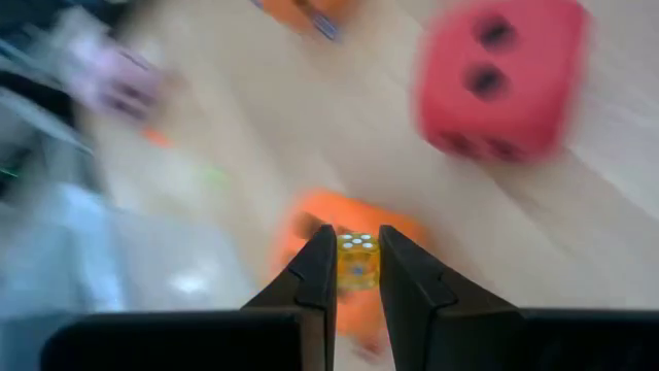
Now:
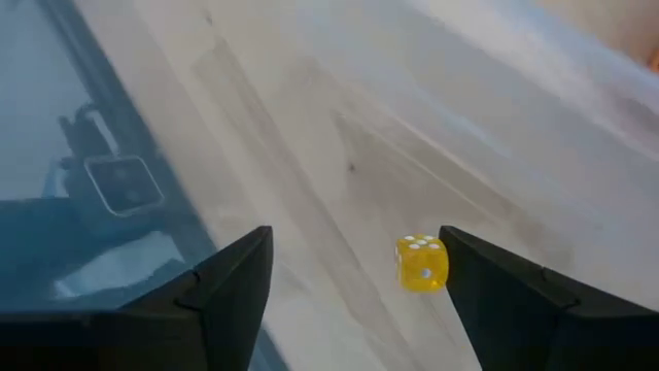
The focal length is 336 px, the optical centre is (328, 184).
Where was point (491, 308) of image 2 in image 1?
on the gripper
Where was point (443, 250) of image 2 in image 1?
on the gripper
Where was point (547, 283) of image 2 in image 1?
on the gripper
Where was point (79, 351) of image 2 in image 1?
on the gripper
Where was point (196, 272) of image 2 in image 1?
on the gripper
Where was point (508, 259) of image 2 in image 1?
on the gripper
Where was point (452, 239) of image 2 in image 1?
on the gripper
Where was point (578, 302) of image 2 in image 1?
on the gripper
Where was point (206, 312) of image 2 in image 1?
on the gripper
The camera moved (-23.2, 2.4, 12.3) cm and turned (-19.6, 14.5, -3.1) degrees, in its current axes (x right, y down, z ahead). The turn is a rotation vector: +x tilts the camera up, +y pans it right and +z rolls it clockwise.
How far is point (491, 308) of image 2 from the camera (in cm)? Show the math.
In image 1: it moves with the camera, so can't triangulate
Depth: about 7.9 cm
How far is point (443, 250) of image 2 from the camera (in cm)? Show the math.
In image 1: it moves with the camera, so can't triangulate
Depth: about 10.1 cm
